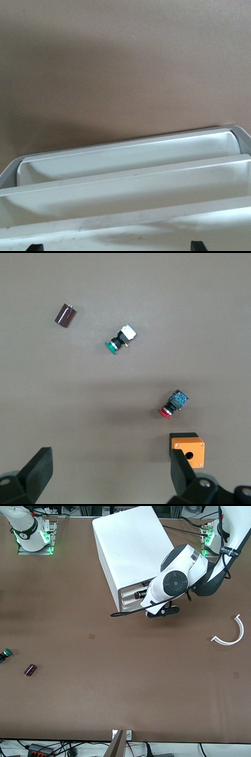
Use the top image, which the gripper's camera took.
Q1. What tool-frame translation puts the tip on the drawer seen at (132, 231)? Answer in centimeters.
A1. 0.9 cm right / 0.8 cm up / 0.7 cm forward

